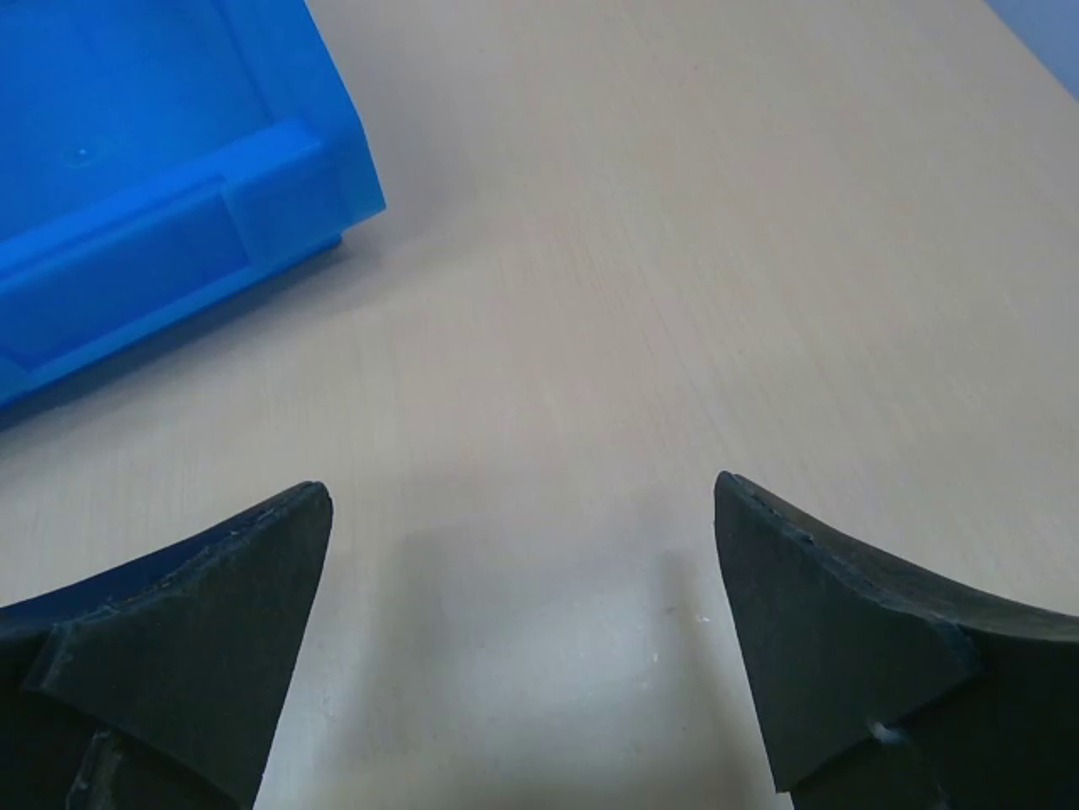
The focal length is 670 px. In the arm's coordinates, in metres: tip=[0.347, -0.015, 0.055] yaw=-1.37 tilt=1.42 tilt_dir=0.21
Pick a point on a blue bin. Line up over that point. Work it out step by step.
Blue bin: at (159, 127)
Where the gripper would land: (527, 553)
Gap right in the picture ≈ -0.145 m
Gap up in the picture ≈ 0.169 m
Picture right, in the arm's axes = (cos(yaw), sin(yaw)) = (cos(-1.37), sin(-1.37)) = (0.199, -0.980)
Picture up, in the arm's axes = (-sin(yaw), cos(yaw)) = (0.980, 0.199)
Move = gap right × picture right + gap up × picture up = -0.145 × (0.199, -0.980) + 0.169 × (0.980, 0.199) = (0.137, 0.176) m
New position = tip + move = (0.347, -0.015) + (0.137, 0.176) = (0.484, 0.161) m
Length of the move = √(0.137² + 0.176²) = 0.223 m
Already lined up (within 0.02 m)? 0.223 ≥ 0.02, so no
